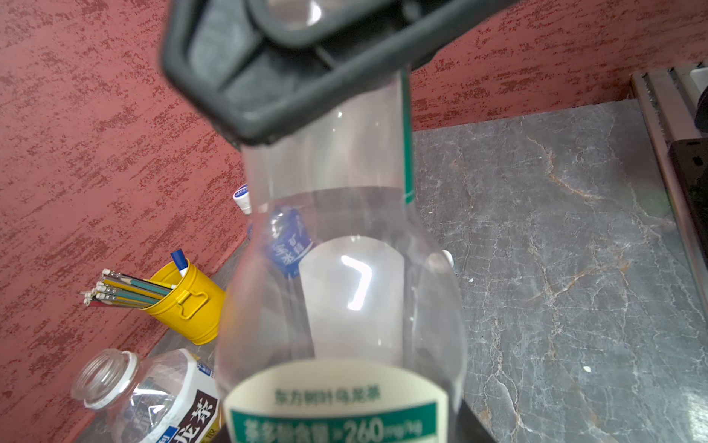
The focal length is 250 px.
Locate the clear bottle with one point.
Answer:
(344, 181)

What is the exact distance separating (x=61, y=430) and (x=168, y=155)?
47.7 cm

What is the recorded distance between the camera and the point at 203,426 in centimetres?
18.4

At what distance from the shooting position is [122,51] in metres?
0.452

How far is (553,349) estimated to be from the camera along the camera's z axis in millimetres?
250

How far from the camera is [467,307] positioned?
0.310 m

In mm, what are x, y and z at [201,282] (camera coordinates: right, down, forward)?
(-253, 94, 420)

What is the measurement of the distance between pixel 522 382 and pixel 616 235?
0.201 m

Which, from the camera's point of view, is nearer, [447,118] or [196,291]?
[196,291]

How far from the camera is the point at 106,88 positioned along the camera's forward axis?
0.437 metres

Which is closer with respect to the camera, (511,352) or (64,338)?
(511,352)

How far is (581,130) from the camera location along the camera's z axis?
42.9 cm

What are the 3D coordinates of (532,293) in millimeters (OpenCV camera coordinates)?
(202, 76, 292)

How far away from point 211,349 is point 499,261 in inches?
18.30

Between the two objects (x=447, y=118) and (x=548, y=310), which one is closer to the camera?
(x=548, y=310)

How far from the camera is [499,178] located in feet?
1.415

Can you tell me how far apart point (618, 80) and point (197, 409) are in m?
0.777

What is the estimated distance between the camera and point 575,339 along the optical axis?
0.249 meters
